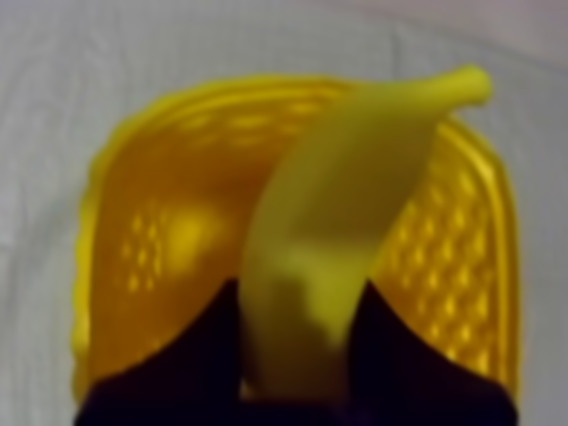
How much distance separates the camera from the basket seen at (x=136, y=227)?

18.3 centimetres.

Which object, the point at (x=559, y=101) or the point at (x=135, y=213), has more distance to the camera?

The point at (x=559, y=101).

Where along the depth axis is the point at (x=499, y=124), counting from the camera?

31.0 centimetres.

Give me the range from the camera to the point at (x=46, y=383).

22.8 centimetres.

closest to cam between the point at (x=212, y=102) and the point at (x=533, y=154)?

The point at (x=212, y=102).

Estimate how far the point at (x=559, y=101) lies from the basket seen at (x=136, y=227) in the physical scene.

35.6 centimetres.

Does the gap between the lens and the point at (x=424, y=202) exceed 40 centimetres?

No.

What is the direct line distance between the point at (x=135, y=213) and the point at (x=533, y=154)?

29.6 centimetres.

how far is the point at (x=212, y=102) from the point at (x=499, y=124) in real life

24.2 centimetres.

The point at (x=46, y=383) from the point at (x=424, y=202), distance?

24.9 centimetres.

